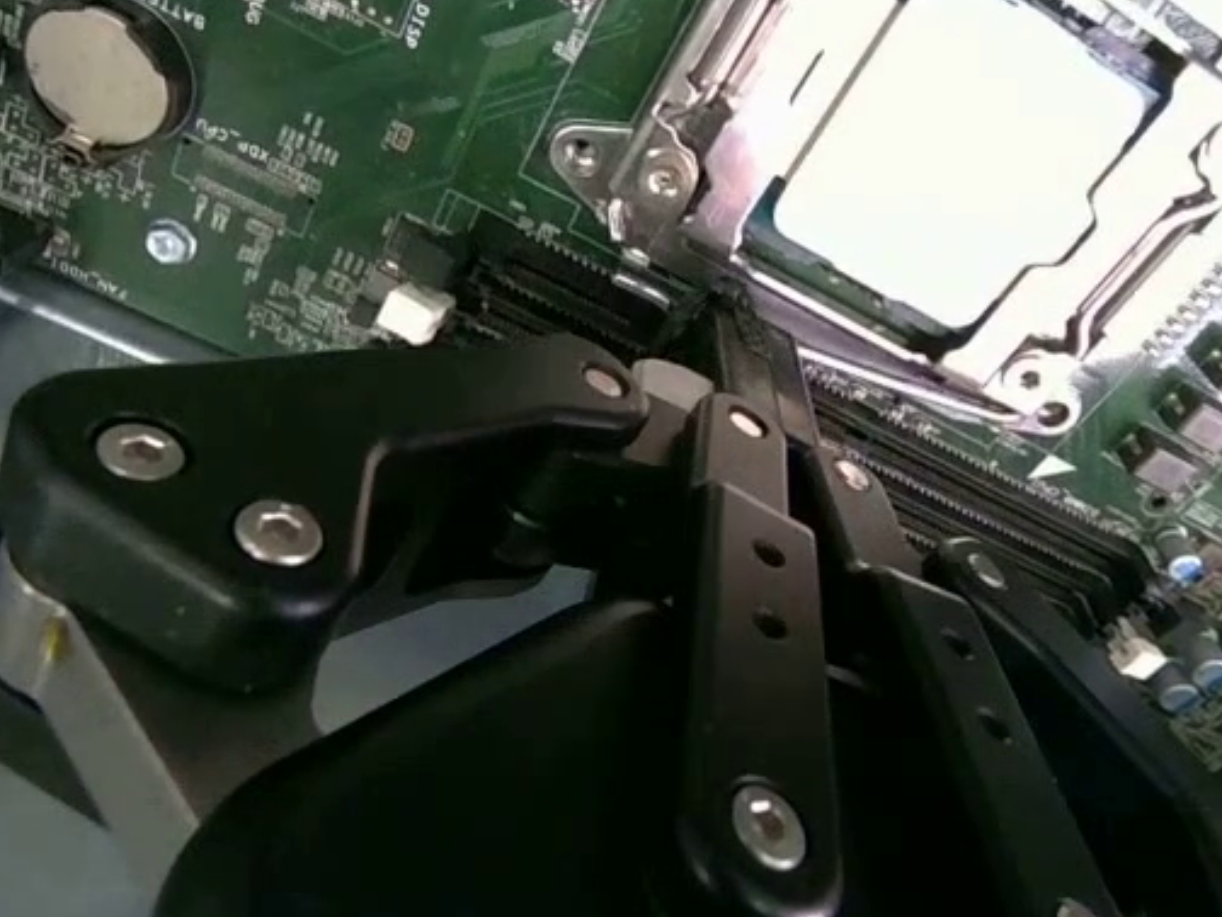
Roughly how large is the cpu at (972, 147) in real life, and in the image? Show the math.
Real span ≈ 4.4 cm
Edges: (877, 289), (1055, 26)
Span in pixels = √((1055 − 877)² + (289 − 26)²) = 318 px
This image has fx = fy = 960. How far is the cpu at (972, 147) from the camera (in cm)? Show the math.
Depth = focal length × real span ÷ span in pixels = 960 × 4.4 ÷ 318 = 13.3 cm
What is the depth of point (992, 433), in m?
0.176
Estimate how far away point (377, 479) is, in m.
0.087
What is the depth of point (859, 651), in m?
0.101
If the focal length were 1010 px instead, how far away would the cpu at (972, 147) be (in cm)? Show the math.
Depth = focal length × real span ÷ span in pixels = 1010 × 4.4 ÷ 318 = 14.0 cm
